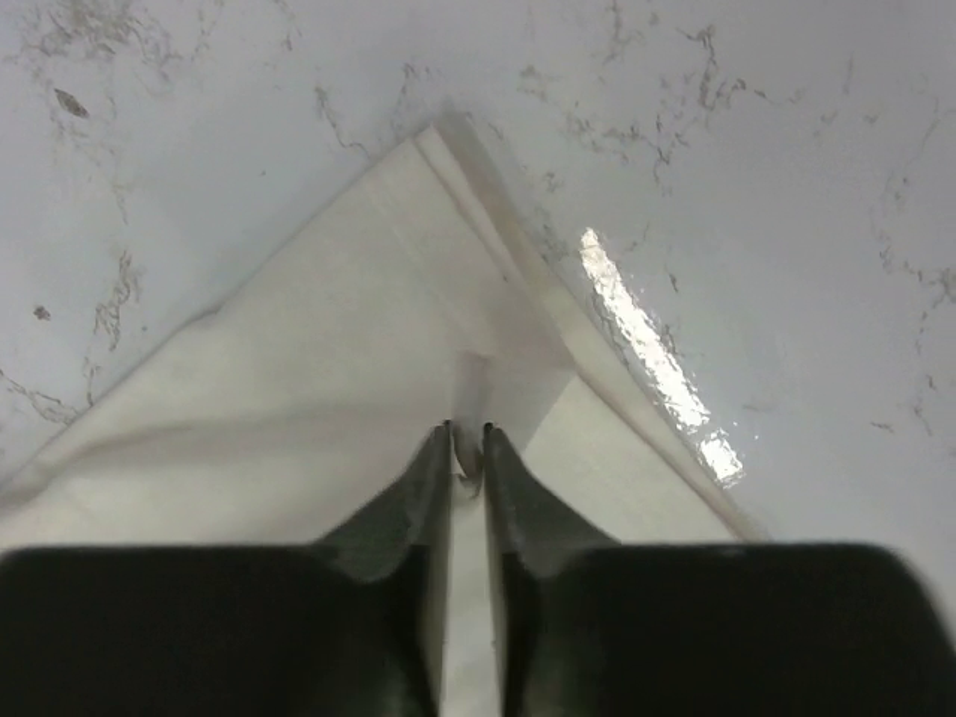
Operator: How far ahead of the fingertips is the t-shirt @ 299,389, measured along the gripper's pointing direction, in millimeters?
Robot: roughly 54 millimeters
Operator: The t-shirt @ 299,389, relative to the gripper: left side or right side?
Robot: left
